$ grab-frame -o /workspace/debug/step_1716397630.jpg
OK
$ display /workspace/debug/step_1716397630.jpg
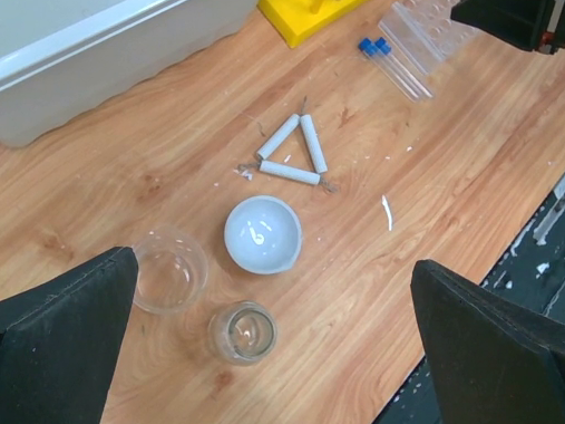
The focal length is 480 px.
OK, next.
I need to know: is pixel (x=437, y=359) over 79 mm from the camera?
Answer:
yes
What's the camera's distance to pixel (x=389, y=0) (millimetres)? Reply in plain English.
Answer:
512 mm, roughly.
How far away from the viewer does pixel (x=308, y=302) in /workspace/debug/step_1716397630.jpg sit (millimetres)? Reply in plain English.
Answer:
Looks like 416 mm.
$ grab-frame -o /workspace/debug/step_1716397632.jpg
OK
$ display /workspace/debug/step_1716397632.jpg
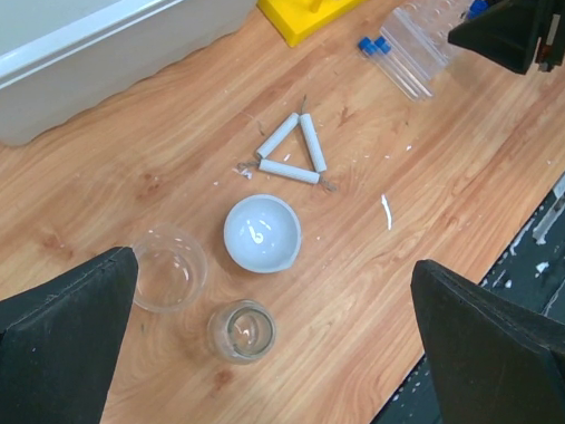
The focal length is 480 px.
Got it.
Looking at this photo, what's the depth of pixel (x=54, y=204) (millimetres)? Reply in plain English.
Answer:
Somewhere near 383 mm.
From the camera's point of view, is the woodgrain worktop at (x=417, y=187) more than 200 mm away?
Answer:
yes
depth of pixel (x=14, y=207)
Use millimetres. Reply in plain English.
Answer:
Somewhere near 375 mm.
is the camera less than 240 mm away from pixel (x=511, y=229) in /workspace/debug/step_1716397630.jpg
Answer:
no
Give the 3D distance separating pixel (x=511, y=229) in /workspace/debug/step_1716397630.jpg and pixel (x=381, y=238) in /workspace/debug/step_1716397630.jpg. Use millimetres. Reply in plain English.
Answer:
Estimated: 142 mm.
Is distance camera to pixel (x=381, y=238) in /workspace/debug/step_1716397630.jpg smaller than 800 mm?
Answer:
yes
